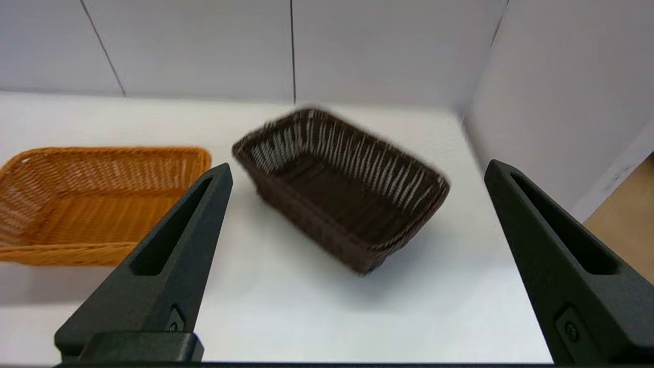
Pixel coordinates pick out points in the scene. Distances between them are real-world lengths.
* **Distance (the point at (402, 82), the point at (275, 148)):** 13.2 inches
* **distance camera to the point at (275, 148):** 22.0 inches
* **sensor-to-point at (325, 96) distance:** 29.3 inches
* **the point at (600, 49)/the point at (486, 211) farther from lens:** the point at (486, 211)
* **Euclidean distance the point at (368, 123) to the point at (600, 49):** 15.7 inches
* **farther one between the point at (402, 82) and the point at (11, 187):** the point at (402, 82)
